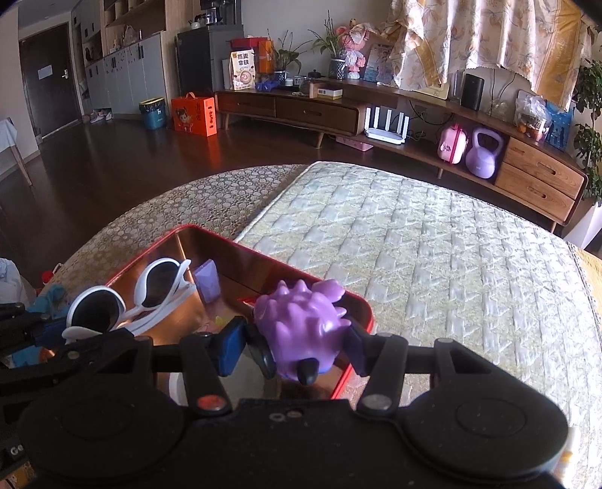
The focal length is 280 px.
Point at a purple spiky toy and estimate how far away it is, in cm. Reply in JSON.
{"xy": [301, 327], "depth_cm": 11.5}
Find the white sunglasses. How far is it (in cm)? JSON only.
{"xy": [95, 310], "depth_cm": 14.0}
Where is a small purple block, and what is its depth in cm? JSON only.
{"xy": [208, 280], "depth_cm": 22.9}
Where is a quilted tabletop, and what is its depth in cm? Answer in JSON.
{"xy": [433, 245], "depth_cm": 31.8}
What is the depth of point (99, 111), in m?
3.101
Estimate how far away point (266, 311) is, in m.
0.124
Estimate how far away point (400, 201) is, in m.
0.377
